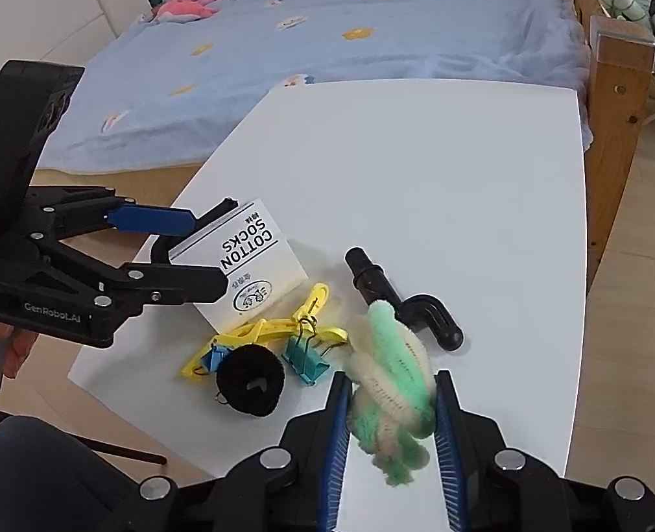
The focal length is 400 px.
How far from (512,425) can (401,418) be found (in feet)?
0.313

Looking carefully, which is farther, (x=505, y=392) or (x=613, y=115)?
(x=613, y=115)

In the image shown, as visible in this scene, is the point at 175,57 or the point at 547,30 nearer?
the point at 547,30

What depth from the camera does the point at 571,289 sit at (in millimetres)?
188

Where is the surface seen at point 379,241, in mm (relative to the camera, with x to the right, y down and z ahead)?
(32, -16, 251)

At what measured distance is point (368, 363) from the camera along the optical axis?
10.7 centimetres

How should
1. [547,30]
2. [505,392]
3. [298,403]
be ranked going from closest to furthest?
[505,392] < [298,403] < [547,30]

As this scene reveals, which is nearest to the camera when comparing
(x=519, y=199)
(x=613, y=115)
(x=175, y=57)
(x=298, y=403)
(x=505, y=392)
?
(x=505, y=392)

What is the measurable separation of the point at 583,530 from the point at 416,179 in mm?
252

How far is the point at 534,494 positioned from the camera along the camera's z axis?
0.059m

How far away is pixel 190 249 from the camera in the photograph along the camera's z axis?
8.78 inches

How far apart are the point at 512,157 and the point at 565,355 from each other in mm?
159

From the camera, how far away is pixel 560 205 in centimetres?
22.4

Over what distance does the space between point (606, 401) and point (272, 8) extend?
1391mm

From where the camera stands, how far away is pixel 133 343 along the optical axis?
26.7 cm

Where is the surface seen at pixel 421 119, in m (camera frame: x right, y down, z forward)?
(0.078, -0.128, 0.322)

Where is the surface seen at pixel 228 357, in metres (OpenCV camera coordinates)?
(-0.054, 0.048, 0.208)

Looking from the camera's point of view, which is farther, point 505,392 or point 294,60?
point 294,60

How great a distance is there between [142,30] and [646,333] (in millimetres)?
2063

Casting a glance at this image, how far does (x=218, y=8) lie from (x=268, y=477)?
1792mm

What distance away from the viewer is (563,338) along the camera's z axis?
0.569ft

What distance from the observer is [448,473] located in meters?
0.080

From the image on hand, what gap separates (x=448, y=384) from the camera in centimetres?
10.1
